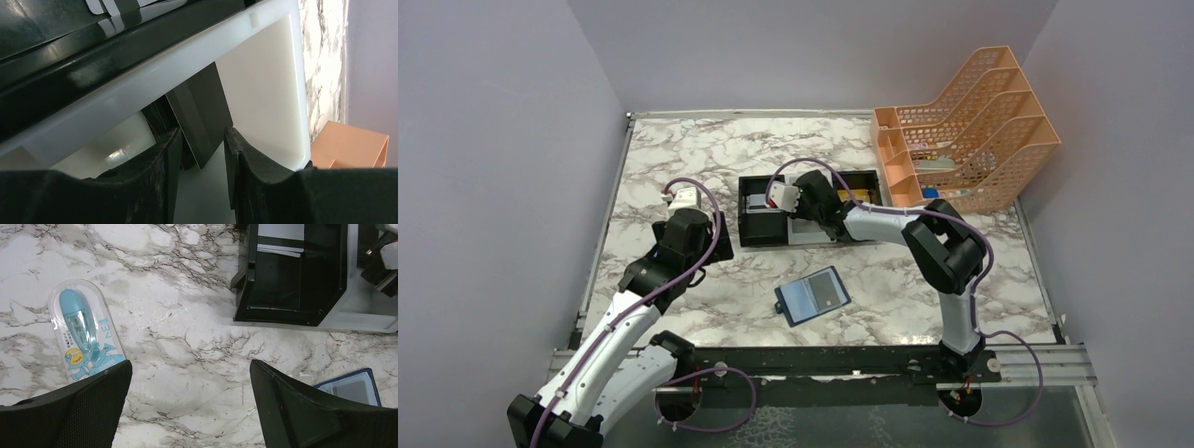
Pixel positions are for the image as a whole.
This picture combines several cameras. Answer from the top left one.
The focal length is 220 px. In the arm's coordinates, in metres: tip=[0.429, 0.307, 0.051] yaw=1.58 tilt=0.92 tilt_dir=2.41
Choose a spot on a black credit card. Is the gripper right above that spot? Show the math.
Black credit card: at (202, 112)
Where the gripper would land: (189, 125)
Error right in the image ≈ 0.012 m
Error up in the image ≈ 0.007 m
Image right, in the arm's axes = (cos(yaw), sin(yaw)) = (cos(1.58), sin(1.58)) = (-0.009, 1.000)
Image up, in the arm's axes = (-sin(yaw), cos(yaw)) = (-1.000, -0.009)
Move = error right × image right + error up × image up = 0.012 × (-0.009, 1.000) + 0.007 × (-1.000, -0.009) = (-0.007, 0.012) m
Target = tip + move = (0.429, 0.307) + (-0.007, 0.012) = (0.422, 0.319) m
Distance to move = √((-0.007)² + 0.012²) = 0.014 m
Lined up (within 0.02 m)? 0.014 < 0.02, so yes
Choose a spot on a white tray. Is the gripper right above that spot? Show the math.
White tray: at (271, 66)
Where the gripper would land: (189, 125)
Error right in the image ≈ 0.023 m
Error up in the image ≈ 0.044 m
Image right, in the arm's axes = (cos(yaw), sin(yaw)) = (cos(1.58), sin(1.58)) = (-0.009, 1.000)
Image up, in the arm's axes = (-sin(yaw), cos(yaw)) = (-1.000, -0.009)
Move = error right × image right + error up × image up = 0.023 × (-0.009, 1.000) + 0.044 × (-1.000, -0.009) = (-0.044, 0.023) m
Target = tip + move = (0.429, 0.307) + (-0.044, 0.023) = (0.385, 0.330) m
Distance to move = √((-0.044)² + 0.023²) = 0.050 m
Lined up (within 0.02 m)? 0.050 ≥ 0.02, so no
